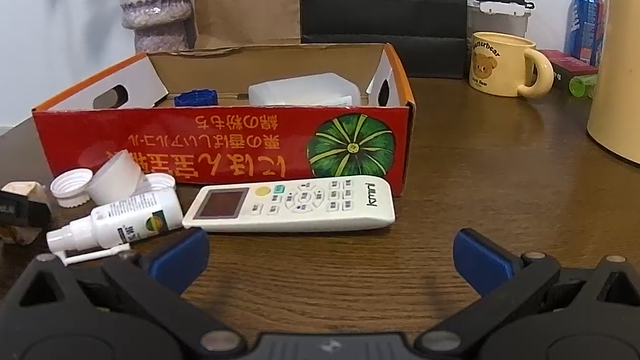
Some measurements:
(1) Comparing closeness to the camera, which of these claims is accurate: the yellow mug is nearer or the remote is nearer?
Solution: the remote is nearer
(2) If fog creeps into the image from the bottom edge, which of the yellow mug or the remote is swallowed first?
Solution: the remote
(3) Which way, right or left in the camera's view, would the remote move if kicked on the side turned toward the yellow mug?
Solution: left
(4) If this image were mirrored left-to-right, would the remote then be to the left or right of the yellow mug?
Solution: right
